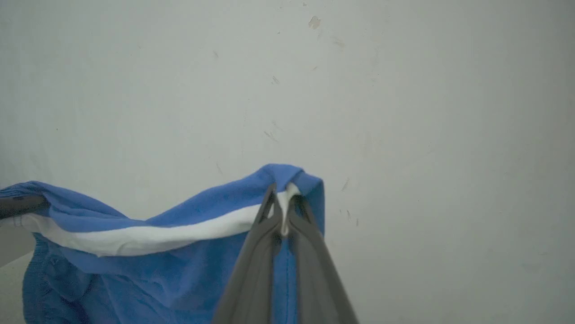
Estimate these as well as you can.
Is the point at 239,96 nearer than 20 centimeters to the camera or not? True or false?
False

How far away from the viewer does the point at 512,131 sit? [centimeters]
26.2 centimeters, roughly.

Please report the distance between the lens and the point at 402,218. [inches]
Maybe 13.8 inches.

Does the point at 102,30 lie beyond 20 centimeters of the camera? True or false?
True

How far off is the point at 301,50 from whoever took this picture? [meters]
I'd estimate 0.336 meters.

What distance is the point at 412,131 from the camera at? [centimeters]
I'd estimate 30.7 centimeters.

